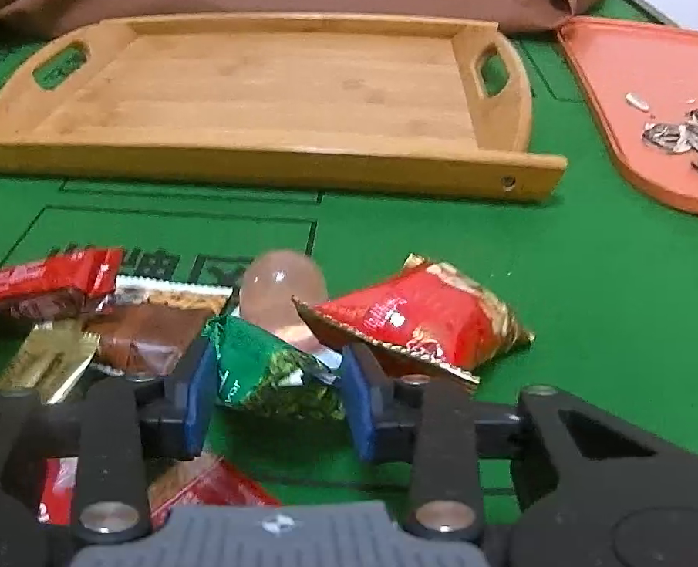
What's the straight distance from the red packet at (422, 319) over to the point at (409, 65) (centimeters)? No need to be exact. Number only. 30
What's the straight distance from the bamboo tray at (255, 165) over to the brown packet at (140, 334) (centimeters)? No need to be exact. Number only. 13
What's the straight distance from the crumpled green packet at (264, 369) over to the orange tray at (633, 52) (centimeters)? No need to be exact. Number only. 52
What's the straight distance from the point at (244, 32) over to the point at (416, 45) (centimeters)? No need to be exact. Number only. 16
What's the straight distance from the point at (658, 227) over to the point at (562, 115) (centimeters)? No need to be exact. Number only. 14
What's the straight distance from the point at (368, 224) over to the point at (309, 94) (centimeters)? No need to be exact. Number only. 14
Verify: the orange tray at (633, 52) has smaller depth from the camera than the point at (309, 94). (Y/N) N
